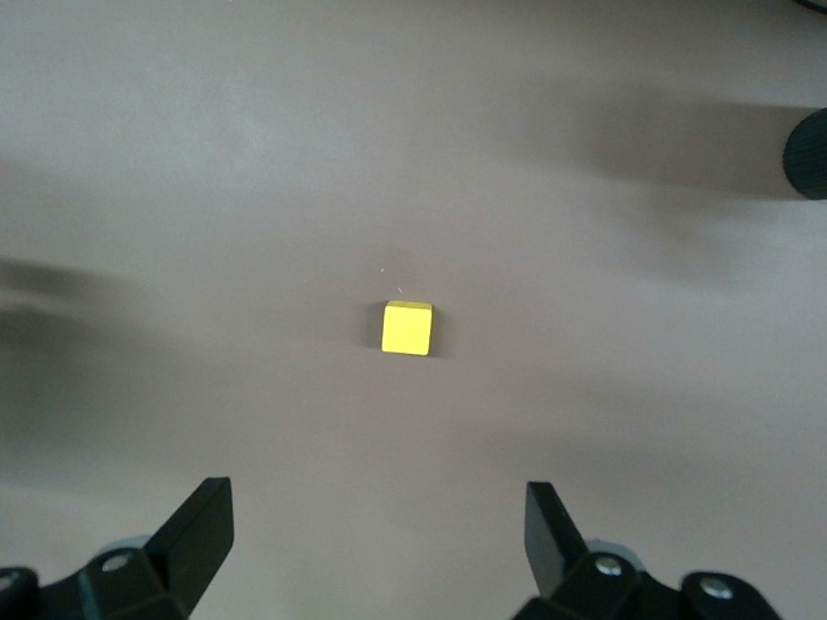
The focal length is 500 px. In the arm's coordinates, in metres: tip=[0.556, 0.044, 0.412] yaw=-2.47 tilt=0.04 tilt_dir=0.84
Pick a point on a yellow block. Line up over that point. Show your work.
Yellow block: pixel (406, 330)
Going straight down, the gripper lands at: (418, 325)
Offset right in the picture ≈ -0.013 m
Offset up in the picture ≈ -0.005 m
Picture right, in the arm's axes = (cos(yaw), sin(yaw)) = (cos(-2.47), sin(-2.47)) = (-0.783, -0.622)
Picture up, in the arm's axes = (-sin(yaw), cos(yaw)) = (0.622, -0.783)
Move = offset right × picture right + offset up × picture up = -0.013 × (-0.783, -0.622) + (-0.005) × (0.622, -0.783) = (0.007, 0.012) m
Target = tip + move = (0.556, 0.044) + (0.007, 0.012) = (0.563, 0.056) m
Distance to move = √(0.007² + 0.012²) = 0.014 m
Lined up before the move (within 0.02 m)? 0.014 < 0.02, so yes
